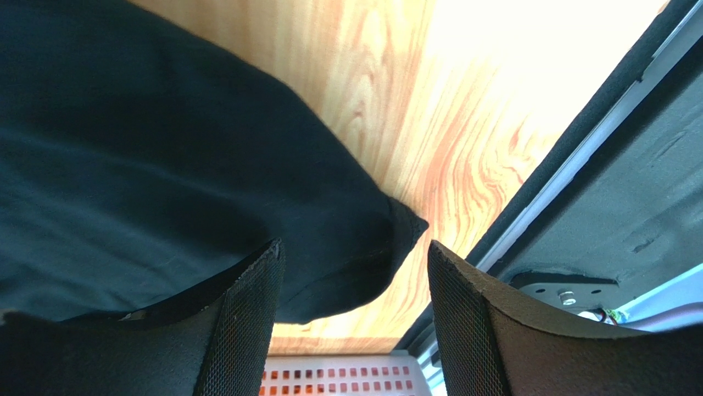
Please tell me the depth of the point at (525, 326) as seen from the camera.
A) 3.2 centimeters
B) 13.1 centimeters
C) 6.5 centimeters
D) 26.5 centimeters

C

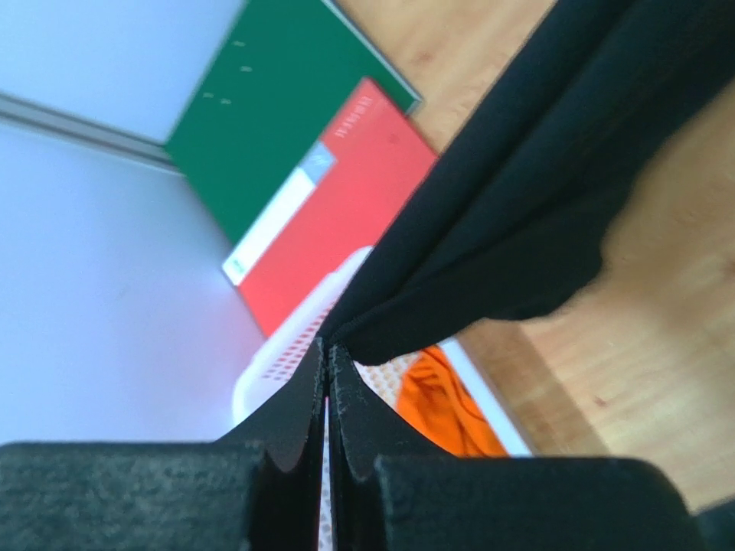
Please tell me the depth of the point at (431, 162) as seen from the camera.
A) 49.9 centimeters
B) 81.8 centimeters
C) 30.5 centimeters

A

